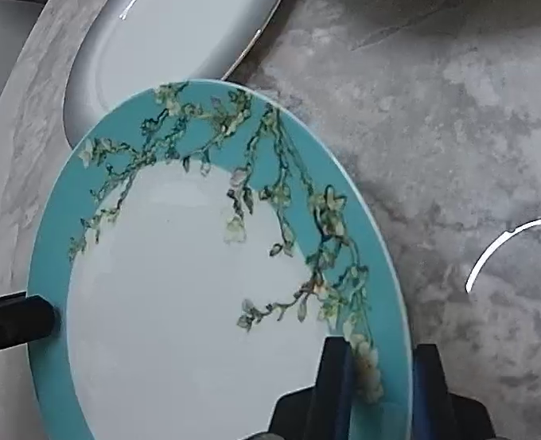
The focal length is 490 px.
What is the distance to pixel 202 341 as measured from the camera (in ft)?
0.534

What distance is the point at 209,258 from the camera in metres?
0.165

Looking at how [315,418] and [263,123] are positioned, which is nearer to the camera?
[315,418]

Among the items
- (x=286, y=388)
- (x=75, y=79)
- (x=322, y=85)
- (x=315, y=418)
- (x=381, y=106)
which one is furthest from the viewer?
(x=75, y=79)

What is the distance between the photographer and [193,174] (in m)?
0.171

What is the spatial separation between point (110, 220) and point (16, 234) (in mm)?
215

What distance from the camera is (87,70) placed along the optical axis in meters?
0.336

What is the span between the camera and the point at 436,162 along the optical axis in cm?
16.9

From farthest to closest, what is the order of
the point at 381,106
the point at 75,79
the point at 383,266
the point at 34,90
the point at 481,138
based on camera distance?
the point at 34,90, the point at 75,79, the point at 381,106, the point at 481,138, the point at 383,266

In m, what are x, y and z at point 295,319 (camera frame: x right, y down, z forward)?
(0.007, 0.029, 0.141)

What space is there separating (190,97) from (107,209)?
0.065 metres

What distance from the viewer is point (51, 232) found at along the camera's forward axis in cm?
21.0

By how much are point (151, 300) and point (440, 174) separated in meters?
0.116

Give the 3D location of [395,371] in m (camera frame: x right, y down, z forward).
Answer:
(0.030, 0.038, 0.114)

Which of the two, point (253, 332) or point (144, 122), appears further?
point (144, 122)

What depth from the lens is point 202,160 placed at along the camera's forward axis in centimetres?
16.8

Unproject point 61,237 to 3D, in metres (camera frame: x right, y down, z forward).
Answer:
(-0.097, 0.007, 0.210)

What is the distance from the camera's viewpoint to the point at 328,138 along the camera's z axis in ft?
0.659

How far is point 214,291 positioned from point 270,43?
141 mm

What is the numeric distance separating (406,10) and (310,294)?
13.9 cm

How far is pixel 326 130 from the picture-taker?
0.203m

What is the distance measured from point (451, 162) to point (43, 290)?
18.9 centimetres

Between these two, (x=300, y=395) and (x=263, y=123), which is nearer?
(x=300, y=395)
